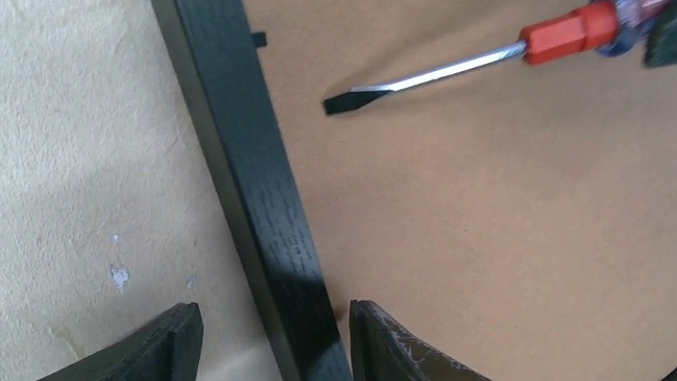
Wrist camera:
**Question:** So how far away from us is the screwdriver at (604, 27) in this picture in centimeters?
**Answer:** 12.2

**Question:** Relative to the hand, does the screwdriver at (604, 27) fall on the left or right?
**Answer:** right

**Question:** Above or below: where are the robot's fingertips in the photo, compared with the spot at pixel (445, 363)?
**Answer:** above

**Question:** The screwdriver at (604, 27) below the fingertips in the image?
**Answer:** no

